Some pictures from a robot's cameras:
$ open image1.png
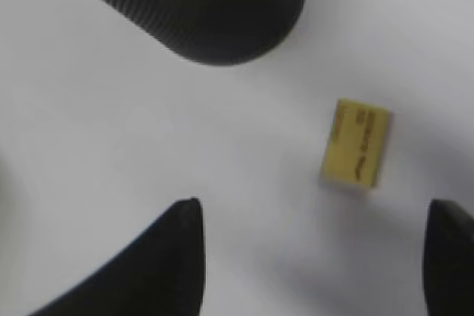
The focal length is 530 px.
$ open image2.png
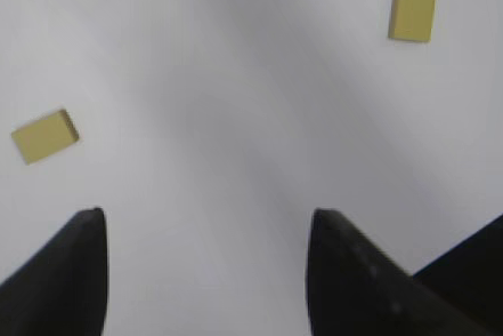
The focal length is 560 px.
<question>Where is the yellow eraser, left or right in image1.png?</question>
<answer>right</answer>
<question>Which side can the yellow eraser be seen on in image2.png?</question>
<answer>left</answer>
